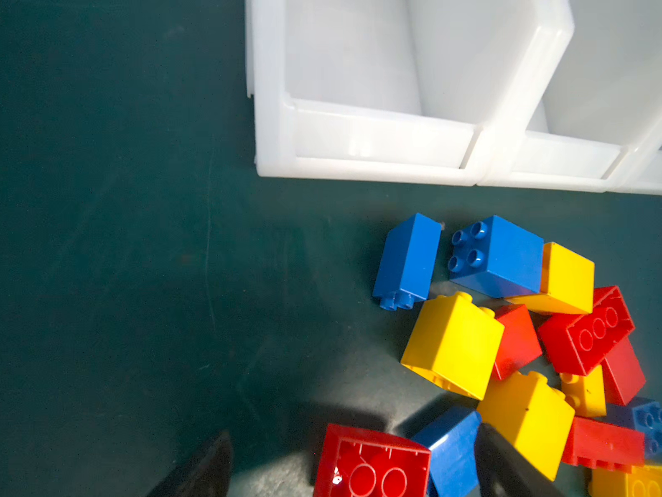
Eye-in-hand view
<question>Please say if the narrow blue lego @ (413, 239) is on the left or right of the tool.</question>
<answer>Right, as far as I can tell.</answer>
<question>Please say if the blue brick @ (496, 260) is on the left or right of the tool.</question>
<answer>Right, as far as I can tell.</answer>
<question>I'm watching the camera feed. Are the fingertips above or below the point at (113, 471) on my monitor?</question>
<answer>In the picture, the fingertips are above the point at (113, 471).</answer>
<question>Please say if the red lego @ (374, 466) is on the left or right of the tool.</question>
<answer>Right, as far as I can tell.</answer>
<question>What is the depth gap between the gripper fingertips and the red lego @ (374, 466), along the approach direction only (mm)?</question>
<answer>Around 13 mm to go.</answer>
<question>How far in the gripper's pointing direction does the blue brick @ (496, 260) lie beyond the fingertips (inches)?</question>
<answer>2.9 in along the approach axis.</answer>
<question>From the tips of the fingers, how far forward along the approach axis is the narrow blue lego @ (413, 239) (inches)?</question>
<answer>2.5 in forward.</answer>
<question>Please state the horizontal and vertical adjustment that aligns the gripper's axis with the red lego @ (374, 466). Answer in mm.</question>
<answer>It's 11 mm right and 43 mm down in the gripper's frame.</answer>
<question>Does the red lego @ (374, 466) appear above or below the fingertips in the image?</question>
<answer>In the image, the red lego @ (374, 466) is below the fingertips.</answer>
